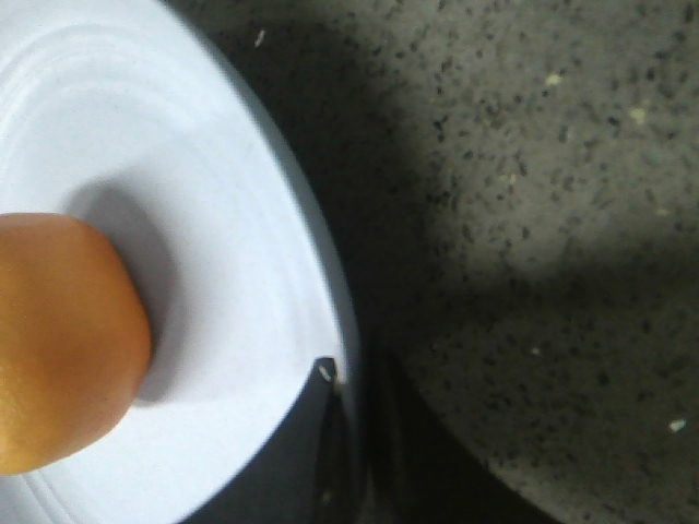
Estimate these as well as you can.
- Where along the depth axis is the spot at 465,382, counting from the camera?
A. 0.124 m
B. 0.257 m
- A
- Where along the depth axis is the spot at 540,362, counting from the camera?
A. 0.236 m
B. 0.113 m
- B
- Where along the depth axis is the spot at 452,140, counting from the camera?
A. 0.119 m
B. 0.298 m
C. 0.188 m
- A
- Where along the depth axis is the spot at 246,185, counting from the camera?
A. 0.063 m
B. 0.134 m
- B
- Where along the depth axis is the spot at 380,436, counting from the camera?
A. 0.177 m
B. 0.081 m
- B
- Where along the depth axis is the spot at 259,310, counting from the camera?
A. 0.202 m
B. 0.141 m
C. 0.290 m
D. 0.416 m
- B
